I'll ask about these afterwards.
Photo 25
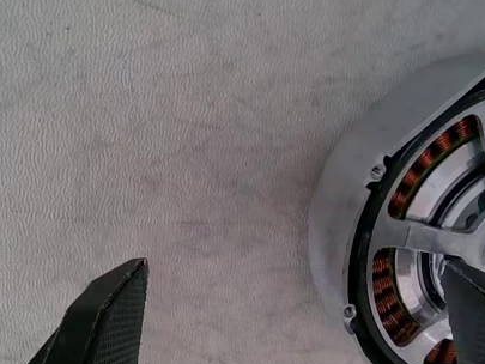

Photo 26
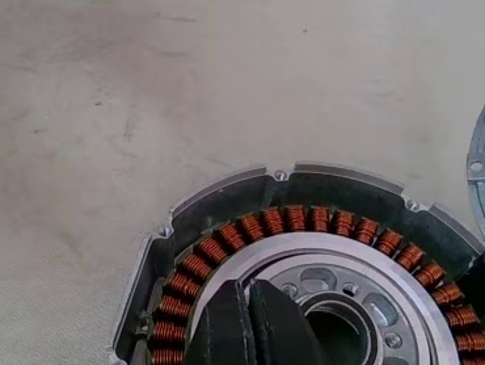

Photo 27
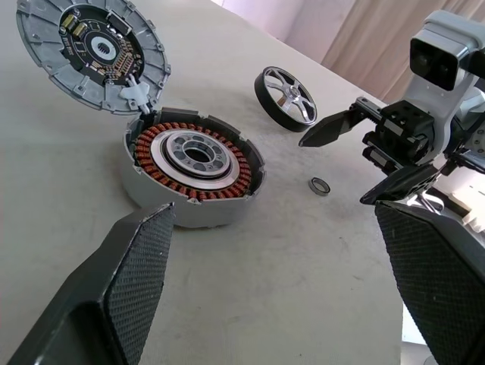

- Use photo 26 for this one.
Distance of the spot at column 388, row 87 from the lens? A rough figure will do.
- Its depth is about 19 cm.
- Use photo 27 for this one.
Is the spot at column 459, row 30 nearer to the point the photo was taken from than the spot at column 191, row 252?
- No
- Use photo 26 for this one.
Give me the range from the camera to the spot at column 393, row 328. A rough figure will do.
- Estimated at 11 cm.
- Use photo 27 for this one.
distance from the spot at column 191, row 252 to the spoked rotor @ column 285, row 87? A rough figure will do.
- 26 cm
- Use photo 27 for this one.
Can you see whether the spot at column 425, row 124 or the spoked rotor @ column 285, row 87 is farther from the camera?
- The spoked rotor @ column 285, row 87 is deeper.
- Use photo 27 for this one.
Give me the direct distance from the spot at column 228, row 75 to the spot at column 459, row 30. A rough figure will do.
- It's about 24 cm.
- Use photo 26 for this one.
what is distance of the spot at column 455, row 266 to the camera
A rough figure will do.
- That's 13 cm.
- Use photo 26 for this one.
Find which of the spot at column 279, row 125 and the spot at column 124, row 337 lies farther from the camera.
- Looks like the spot at column 279, row 125.
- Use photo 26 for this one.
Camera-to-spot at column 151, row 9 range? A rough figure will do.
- About 21 cm from the camera.
